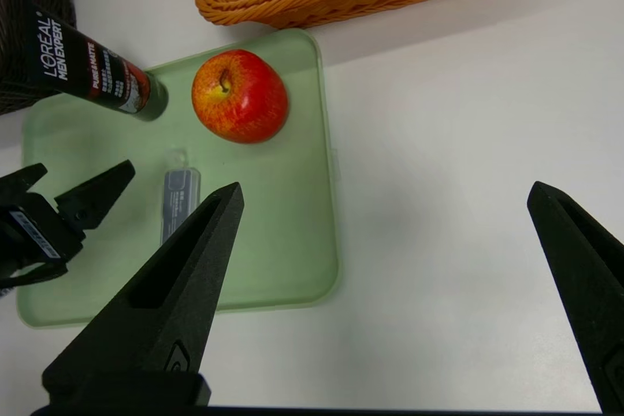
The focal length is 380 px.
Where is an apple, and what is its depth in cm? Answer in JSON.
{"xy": [240, 93], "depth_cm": 30.6}
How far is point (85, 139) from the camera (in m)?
0.436
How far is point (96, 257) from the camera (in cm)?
40.7
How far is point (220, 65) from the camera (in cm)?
31.4
